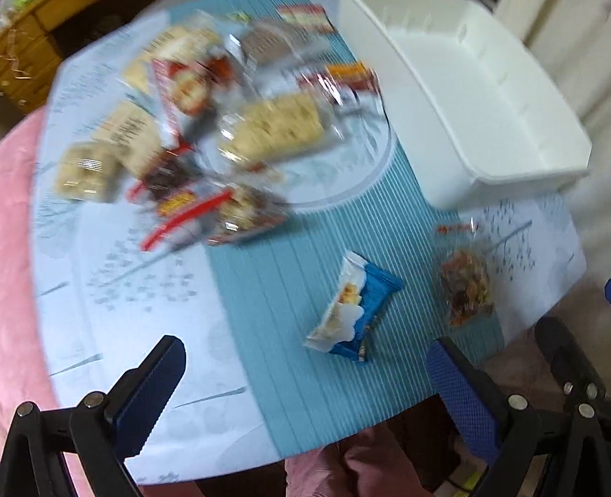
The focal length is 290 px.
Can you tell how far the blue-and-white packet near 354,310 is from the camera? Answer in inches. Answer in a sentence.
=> Relative to the camera, the blue-and-white packet near 354,310 sits at a depth of 9.1 inches.
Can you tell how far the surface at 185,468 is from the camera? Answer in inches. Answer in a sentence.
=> Relative to the camera, the surface at 185,468 sits at a depth of 7.3 inches.
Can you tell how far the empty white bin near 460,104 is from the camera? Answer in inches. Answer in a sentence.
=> Relative to the camera, the empty white bin near 460,104 sits at a depth of 12.1 inches.
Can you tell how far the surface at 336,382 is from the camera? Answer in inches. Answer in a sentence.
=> Relative to the camera, the surface at 336,382 sits at a depth of 8.5 inches.
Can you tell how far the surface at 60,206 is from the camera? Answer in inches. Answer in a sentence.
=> Relative to the camera, the surface at 60,206 sits at a depth of 9.5 inches.
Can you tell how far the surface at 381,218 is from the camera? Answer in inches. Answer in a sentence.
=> Relative to the camera, the surface at 381,218 sits at a depth of 10.1 inches.
